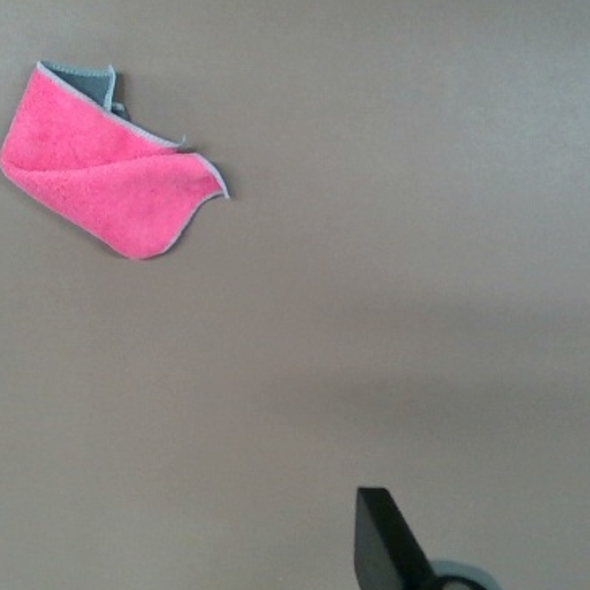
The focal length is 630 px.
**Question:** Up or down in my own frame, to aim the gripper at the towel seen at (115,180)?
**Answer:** up

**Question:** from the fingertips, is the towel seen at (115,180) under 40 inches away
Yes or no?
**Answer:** yes

